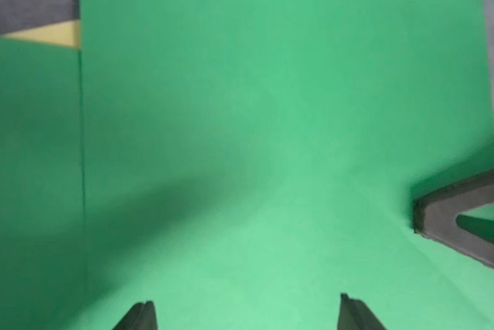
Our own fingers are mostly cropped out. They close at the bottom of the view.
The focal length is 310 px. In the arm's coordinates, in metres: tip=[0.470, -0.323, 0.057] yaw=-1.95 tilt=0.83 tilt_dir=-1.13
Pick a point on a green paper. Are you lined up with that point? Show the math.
Green paper: pixel (285, 55)
Going straight down, the gripper lands at: (193, 292)
Offset right in the picture ≈ 0.041 m
Offset up in the picture ≈ 0.097 m
Picture right, in the arm's axes = (cos(yaw), sin(yaw)) = (cos(-1.95), sin(-1.95)) = (-0.370, -0.929)
Picture up, in the arm's axes = (-sin(yaw), cos(yaw)) = (0.929, -0.370)
Move = offset right · picture right + offset up · picture up = 0.041 · (-0.370, -0.929) + 0.097 · (0.929, -0.370) = (0.075, -0.074) m
New position = tip + move = (0.470, -0.323) + (0.075, -0.074) = (0.545, -0.397) m
Distance to move = √(0.075² + (-0.074)²) = 0.105 m
Lined up (within 0.02 m)? 0.105 ≥ 0.02, so no
